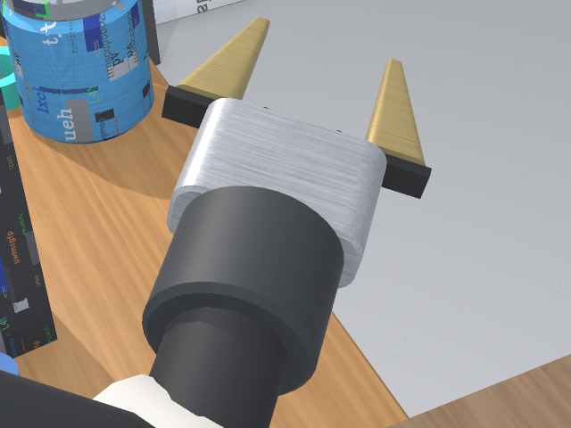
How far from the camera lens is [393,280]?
1.946 m

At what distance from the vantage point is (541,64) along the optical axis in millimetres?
2355

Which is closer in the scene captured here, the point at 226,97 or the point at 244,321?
the point at 244,321

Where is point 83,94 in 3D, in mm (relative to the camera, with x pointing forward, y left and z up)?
(799, 122, 72)

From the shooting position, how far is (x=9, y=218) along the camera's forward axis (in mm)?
636

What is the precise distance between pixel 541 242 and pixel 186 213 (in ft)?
4.962

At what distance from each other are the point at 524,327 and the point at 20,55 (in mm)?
1200

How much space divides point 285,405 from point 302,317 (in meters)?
0.161

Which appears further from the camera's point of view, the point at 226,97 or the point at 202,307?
the point at 226,97

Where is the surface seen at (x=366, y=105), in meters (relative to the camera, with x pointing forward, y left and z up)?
(2.285, -0.139, 0.186)

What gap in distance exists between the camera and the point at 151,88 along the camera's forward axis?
84.1 centimetres

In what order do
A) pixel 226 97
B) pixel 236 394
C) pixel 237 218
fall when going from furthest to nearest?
pixel 226 97
pixel 237 218
pixel 236 394

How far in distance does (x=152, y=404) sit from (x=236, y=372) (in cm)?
3.5

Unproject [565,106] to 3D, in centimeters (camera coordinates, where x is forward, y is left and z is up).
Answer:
(225.5, -47.5, 18.2)

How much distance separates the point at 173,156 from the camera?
2.676 ft

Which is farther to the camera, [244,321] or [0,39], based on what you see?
[0,39]

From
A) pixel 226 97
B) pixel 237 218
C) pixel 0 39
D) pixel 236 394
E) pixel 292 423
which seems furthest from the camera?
pixel 0 39

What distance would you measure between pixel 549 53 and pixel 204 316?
1973 mm

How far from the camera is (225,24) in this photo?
250.8cm

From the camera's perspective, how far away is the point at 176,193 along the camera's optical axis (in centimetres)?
55.2

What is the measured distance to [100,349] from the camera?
0.692 m

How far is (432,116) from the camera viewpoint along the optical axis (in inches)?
88.66
